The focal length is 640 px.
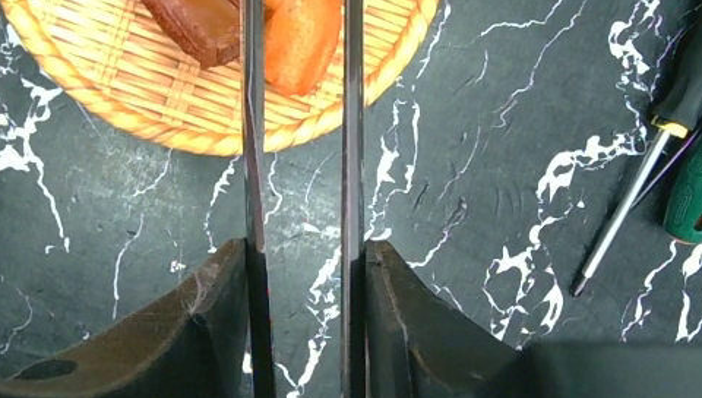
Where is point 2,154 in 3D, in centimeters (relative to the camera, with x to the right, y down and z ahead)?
(-14.8, -1.9, 26.5)

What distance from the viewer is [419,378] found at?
0.069 metres

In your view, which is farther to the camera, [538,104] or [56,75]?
[538,104]

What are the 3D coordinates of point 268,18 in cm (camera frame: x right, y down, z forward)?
(-3.2, -7.0, 24.1)

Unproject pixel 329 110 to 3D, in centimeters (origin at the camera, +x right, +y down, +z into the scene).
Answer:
(-0.9, -3.7, 26.5)

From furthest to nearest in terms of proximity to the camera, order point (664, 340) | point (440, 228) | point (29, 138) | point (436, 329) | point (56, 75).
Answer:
point (664, 340) > point (440, 228) > point (29, 138) > point (56, 75) > point (436, 329)

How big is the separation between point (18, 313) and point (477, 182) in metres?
0.225

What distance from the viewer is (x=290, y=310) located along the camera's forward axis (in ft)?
1.037

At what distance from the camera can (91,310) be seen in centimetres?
29.4

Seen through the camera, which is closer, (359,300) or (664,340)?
(359,300)

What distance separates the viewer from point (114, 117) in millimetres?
247

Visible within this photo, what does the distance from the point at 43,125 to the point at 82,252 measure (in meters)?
0.060

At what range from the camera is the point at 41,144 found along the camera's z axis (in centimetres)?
26.7

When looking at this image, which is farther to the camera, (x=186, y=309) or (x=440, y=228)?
(x=440, y=228)

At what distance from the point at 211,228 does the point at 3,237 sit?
0.090 metres

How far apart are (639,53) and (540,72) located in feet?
0.178

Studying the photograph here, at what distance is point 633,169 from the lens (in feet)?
1.098

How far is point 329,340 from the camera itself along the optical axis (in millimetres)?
326

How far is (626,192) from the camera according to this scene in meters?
0.329

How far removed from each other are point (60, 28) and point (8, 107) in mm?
47

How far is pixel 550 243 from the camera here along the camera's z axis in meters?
0.337

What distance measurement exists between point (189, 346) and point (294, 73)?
17.5cm

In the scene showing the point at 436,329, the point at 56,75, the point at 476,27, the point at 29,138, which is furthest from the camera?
the point at 476,27
